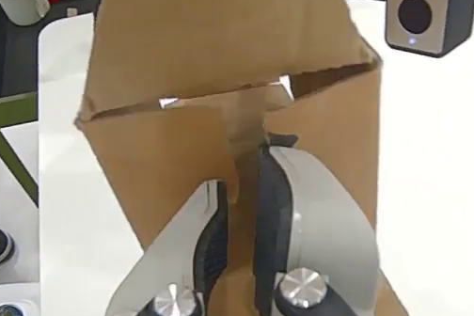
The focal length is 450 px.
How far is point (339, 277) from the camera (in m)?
0.095
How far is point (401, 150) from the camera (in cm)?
46.7
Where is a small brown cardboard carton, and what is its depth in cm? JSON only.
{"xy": [228, 39], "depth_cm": 10.8}
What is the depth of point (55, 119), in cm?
51.6
